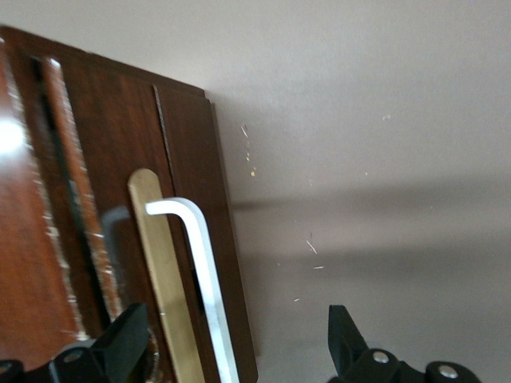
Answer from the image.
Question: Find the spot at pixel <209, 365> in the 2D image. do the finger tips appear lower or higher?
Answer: Higher

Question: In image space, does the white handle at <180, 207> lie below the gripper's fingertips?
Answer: No

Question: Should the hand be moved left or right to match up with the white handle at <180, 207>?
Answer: Left

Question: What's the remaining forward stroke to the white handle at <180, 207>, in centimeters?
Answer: About 2.0 cm

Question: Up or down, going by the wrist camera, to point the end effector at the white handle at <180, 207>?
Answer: Up

